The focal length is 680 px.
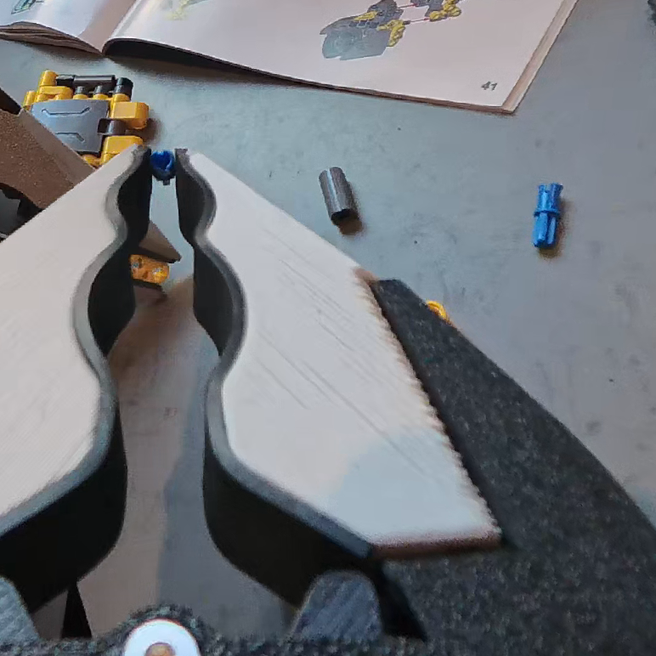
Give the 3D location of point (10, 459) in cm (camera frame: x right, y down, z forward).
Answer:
(-3.4, 1.4, 6.9)

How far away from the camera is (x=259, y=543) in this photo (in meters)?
0.076

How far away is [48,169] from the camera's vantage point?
0.586ft

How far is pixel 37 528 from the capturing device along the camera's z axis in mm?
65

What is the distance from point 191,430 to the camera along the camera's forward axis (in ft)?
0.612

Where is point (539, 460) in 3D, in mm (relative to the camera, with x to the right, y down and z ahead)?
(20, 13, 82)

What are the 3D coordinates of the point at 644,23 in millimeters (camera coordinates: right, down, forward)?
(78, -80, 190)

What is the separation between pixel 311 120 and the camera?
0.716ft

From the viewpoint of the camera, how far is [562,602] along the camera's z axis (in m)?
0.071

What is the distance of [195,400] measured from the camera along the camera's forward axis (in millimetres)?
190

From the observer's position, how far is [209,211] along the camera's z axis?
0.111m

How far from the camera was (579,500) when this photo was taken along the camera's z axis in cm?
7.9
